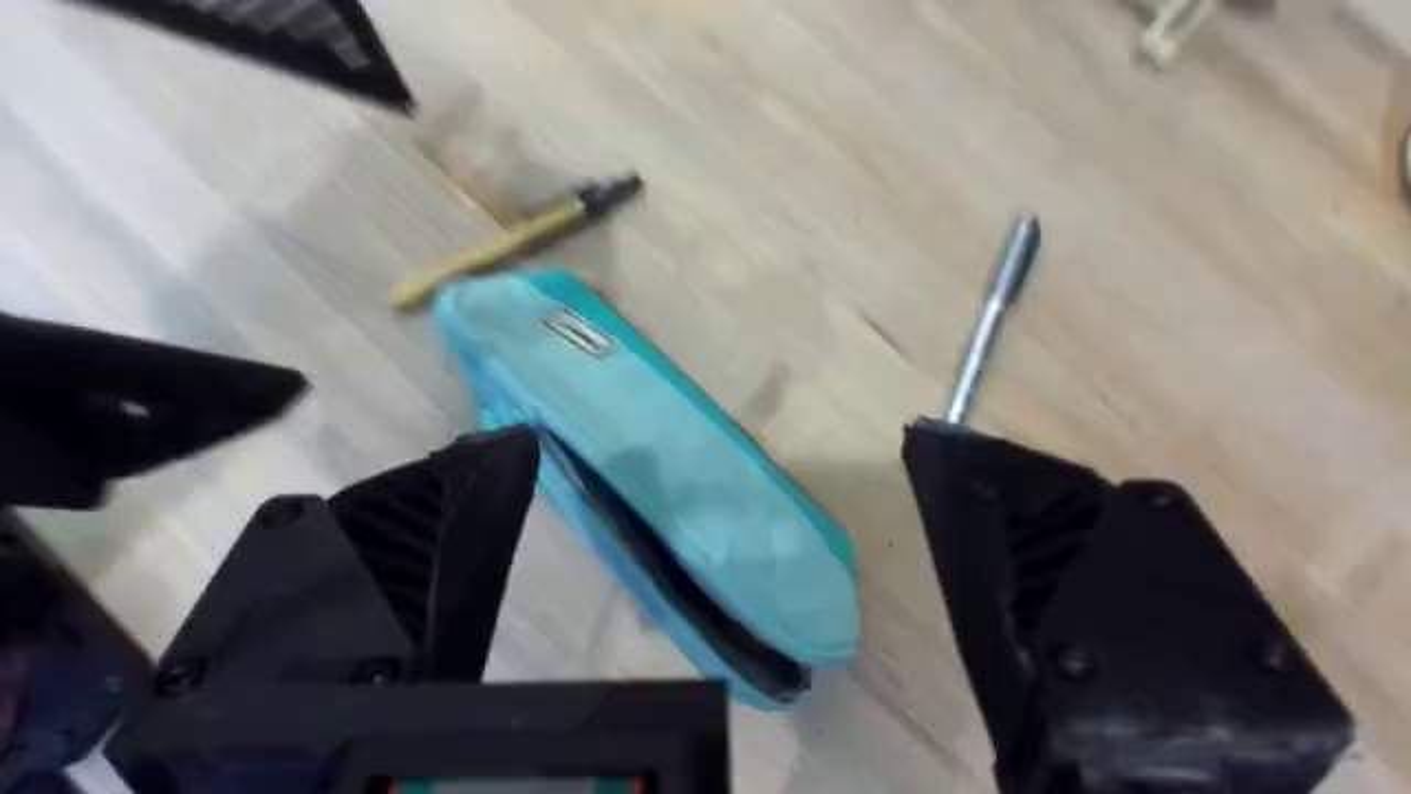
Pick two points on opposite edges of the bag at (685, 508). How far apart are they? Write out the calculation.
Actual size ≈ 23.1 cm
Edge pixels: (470, 278), (830, 662)
Size in the image = √((830 − 470)² + (662 − 278)²) = 526 px
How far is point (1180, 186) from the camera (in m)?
0.40
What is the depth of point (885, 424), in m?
0.40
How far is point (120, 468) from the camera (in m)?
0.23
